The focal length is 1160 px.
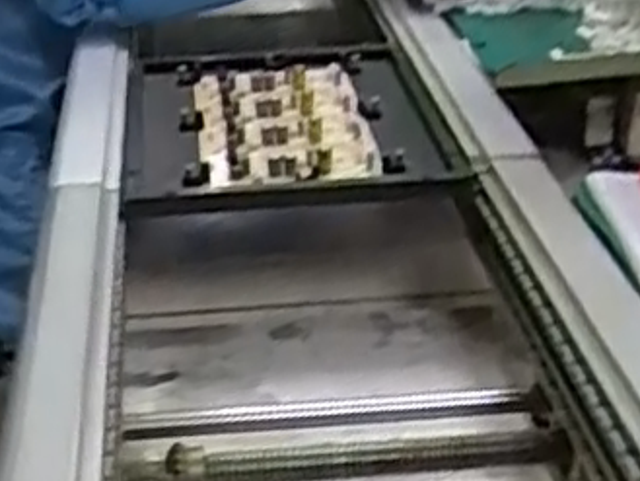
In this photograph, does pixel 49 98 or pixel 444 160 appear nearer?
pixel 444 160

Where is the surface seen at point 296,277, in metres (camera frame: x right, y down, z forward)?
(-0.019, 0.030, 0.935)

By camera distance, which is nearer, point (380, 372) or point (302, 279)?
point (380, 372)

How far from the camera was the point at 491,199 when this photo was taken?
0.776m

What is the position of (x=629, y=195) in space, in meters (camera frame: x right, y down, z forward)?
(0.189, -0.027, 0.726)

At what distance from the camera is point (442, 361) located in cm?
78.3

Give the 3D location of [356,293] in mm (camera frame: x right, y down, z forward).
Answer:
(30, 43, 946)

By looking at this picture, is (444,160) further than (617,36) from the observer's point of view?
No

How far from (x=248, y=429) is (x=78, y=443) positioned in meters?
0.164

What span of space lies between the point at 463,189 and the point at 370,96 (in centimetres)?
15.1

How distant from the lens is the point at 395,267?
944mm

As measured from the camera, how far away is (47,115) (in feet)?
3.726

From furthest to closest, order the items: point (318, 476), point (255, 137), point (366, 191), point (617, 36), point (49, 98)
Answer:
point (49, 98)
point (617, 36)
point (255, 137)
point (366, 191)
point (318, 476)

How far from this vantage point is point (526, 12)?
110.4 cm

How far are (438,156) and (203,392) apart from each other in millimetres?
225

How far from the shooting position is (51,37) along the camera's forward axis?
107.8 centimetres

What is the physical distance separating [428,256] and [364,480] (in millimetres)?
316

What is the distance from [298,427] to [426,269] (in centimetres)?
30.7

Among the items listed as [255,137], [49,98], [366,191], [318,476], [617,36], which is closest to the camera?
[318,476]

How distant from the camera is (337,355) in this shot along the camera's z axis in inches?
31.32

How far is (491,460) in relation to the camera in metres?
0.663

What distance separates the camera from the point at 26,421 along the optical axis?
20.84 inches

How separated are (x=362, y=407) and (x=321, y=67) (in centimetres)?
39.2
